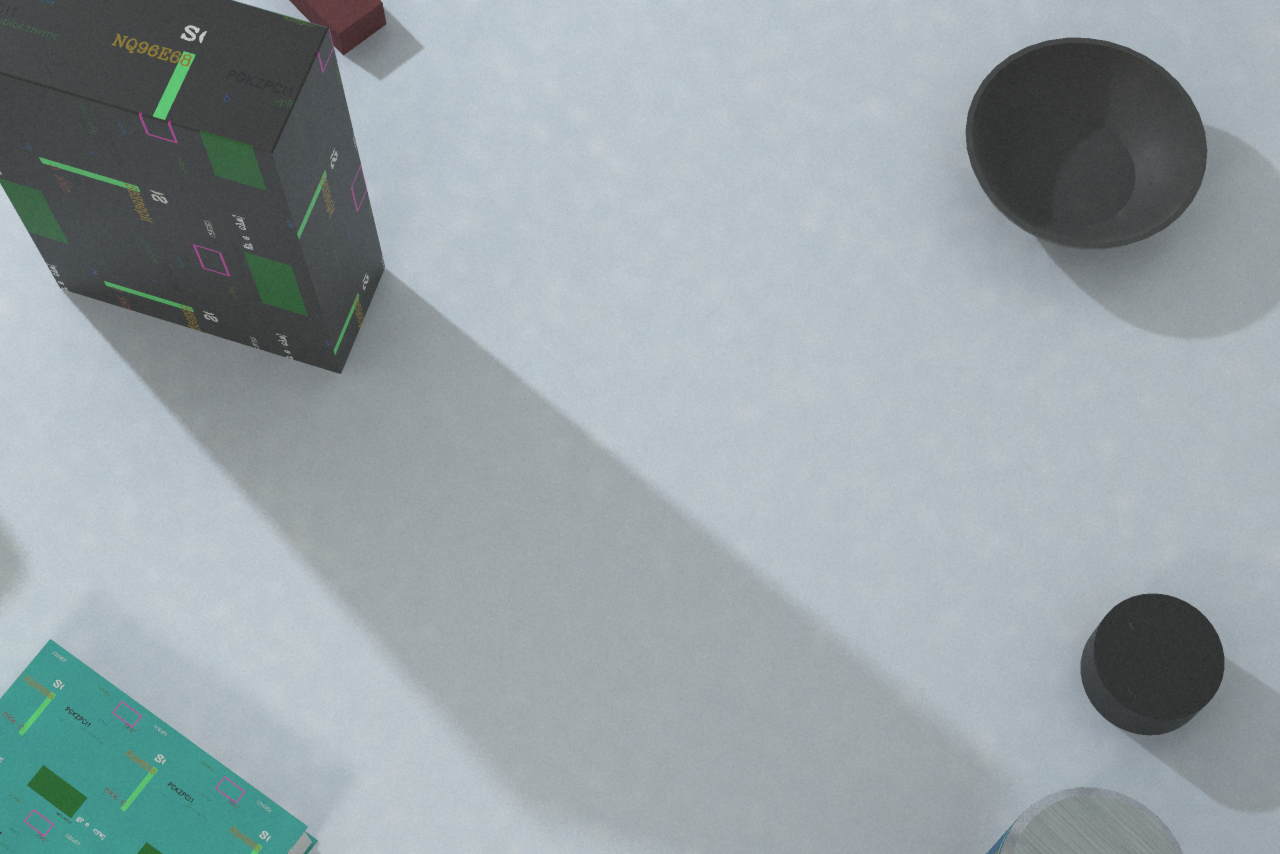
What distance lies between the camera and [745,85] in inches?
40.91

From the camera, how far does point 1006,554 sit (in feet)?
3.102

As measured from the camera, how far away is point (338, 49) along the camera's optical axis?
3.422ft

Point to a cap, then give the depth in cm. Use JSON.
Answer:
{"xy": [1152, 664], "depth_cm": 89.7}

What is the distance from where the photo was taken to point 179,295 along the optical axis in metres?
0.949

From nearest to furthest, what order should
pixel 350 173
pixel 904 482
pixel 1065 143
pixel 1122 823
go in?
1. pixel 1122 823
2. pixel 350 173
3. pixel 904 482
4. pixel 1065 143

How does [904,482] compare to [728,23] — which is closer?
[904,482]

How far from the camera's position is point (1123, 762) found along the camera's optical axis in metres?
0.909

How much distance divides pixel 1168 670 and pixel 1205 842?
0.252 ft

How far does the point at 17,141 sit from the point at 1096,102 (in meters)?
0.520

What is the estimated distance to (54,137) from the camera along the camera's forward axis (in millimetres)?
832

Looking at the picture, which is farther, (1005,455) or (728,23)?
(728,23)

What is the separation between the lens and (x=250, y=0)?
1.055 metres

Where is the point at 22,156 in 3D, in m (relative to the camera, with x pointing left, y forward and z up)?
(0.259, 0.860, 0.113)

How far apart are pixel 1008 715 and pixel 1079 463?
12.8 cm

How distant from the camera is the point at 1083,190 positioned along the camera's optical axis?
1.013m

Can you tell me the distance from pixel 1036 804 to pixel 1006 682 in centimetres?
13.3

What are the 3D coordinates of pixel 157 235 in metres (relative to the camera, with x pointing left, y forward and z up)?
(0.210, 0.892, 0.083)

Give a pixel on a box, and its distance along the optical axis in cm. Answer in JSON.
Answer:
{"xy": [191, 167], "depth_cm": 81.7}
